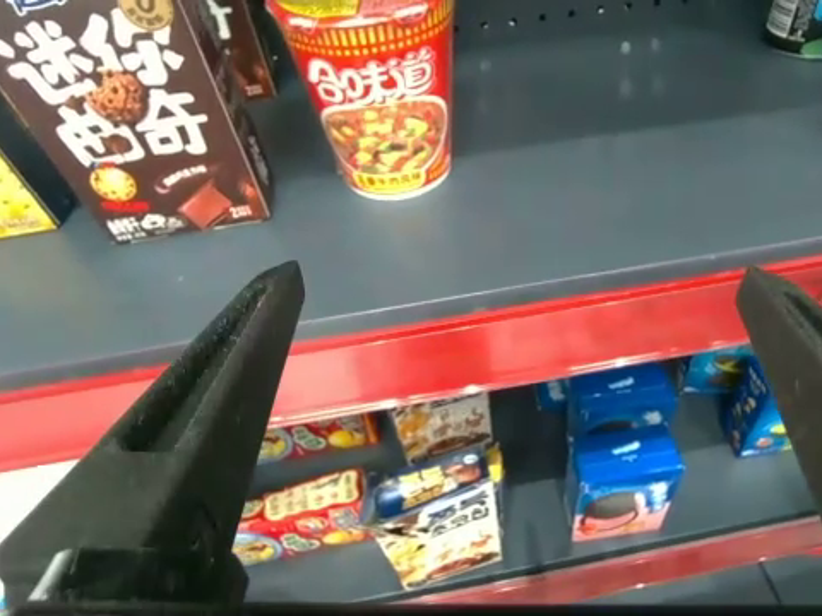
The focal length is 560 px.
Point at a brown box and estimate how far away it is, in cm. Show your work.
Location: (117, 112)
Opposite edges: (46, 149), (214, 29)
Size in pixels = √((214 - 46)² + (149 - 29)²) = 206 px
Real size ≈ 10.0 cm
Distance = focal length × real size / size in pixels = 560 × 10.0 / 206 = 27.2 cm
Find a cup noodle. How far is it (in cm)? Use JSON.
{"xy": [377, 94], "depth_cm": 27.0}
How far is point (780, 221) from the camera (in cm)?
28.5
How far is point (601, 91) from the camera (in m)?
0.385
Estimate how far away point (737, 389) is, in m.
0.601
